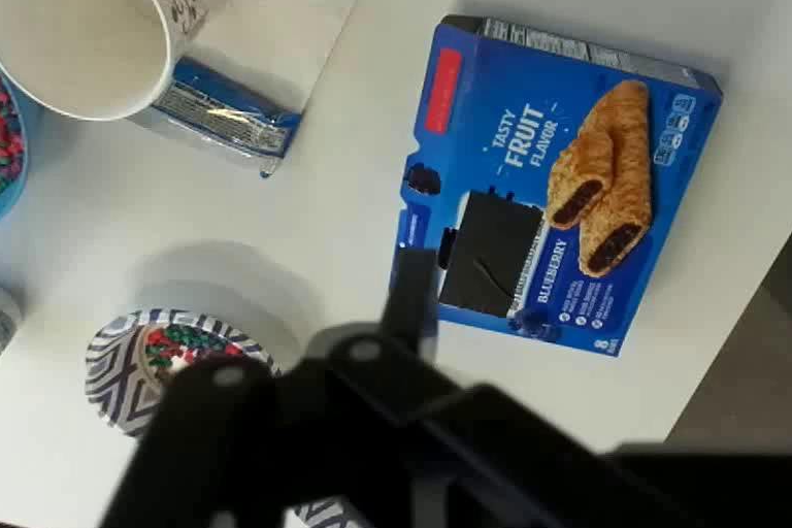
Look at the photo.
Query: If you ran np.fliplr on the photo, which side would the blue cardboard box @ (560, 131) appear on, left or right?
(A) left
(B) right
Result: A
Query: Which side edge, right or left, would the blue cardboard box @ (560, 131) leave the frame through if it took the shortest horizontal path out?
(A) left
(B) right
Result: B
